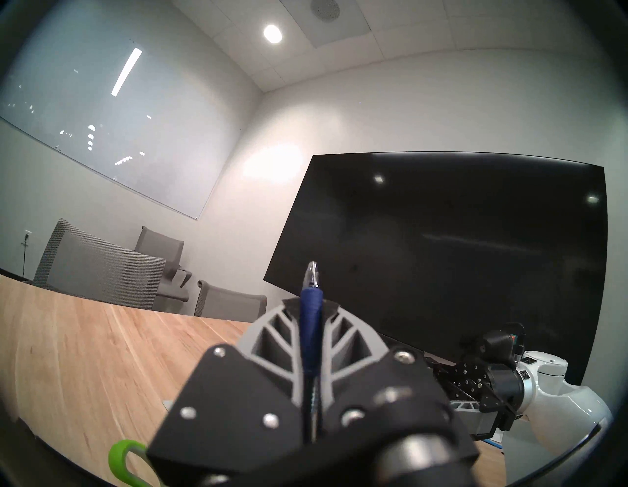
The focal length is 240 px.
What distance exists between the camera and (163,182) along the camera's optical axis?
2.205 metres

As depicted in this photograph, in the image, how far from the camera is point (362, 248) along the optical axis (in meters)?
1.236

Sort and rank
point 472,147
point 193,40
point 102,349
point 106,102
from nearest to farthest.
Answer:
point 102,349 < point 472,147 < point 106,102 < point 193,40

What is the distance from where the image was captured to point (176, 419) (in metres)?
0.050

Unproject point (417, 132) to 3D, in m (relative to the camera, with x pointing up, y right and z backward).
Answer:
(0.693, 0.666, -1.444)

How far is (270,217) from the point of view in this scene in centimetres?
192.2

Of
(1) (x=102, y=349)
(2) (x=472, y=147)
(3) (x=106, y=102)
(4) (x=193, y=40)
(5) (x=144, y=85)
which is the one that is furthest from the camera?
(4) (x=193, y=40)

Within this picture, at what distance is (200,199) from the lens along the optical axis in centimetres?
253.5

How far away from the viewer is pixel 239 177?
2393 mm

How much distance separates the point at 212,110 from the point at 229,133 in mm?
310

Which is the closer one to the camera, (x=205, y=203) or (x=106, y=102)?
(x=106, y=102)

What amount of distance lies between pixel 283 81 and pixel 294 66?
0.287 meters

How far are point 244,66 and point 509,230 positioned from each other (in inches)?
118.26

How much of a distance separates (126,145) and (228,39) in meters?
1.507

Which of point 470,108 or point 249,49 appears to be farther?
point 249,49

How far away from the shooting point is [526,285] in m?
0.792

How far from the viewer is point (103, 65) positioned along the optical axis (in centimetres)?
153.0

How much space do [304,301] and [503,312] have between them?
41.08 inches

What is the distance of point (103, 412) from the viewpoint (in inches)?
10.82

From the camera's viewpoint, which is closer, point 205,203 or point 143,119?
point 143,119

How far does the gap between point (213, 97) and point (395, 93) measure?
190.4 cm

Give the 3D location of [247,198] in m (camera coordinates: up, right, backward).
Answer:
(0.402, -0.599, -2.193)

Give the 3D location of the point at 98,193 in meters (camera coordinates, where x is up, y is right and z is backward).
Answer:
(0.414, -1.855, -1.782)
